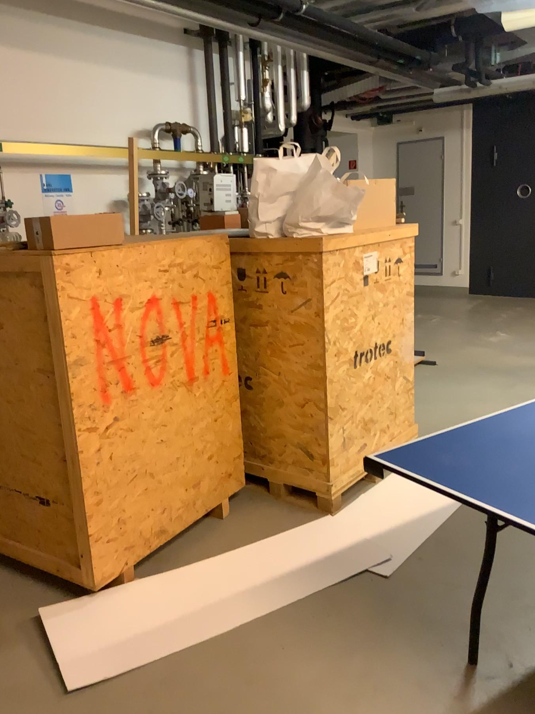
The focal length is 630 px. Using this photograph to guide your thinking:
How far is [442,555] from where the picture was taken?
2740 mm

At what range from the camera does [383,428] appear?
355 centimetres

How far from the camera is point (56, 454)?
2.46 meters

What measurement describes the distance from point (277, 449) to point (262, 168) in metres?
1.43

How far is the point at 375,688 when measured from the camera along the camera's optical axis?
2040 millimetres

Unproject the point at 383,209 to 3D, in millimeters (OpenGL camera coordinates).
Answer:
(589, 745, -3163)

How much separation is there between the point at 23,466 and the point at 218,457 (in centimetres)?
93

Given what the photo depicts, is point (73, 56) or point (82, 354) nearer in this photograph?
point (82, 354)

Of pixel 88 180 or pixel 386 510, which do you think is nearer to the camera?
pixel 386 510

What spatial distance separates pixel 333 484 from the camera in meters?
3.20

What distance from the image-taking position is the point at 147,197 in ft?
14.9

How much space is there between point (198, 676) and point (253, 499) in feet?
4.27

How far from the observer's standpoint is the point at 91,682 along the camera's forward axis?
83.2 inches

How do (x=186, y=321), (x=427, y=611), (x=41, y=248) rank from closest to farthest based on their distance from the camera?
(x=41, y=248) → (x=427, y=611) → (x=186, y=321)

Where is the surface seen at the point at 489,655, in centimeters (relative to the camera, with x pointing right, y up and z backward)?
(75, -101, -215)

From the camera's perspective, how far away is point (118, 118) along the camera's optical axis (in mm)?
4493

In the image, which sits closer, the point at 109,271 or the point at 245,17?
the point at 109,271

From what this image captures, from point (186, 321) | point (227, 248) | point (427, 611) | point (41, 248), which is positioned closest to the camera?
point (41, 248)

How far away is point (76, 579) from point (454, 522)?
5.63 feet

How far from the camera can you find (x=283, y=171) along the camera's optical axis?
9.63 ft

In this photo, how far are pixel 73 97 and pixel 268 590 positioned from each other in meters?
3.39

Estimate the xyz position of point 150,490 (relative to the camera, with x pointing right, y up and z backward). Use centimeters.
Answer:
(-50, -57, -271)

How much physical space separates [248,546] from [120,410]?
902 millimetres
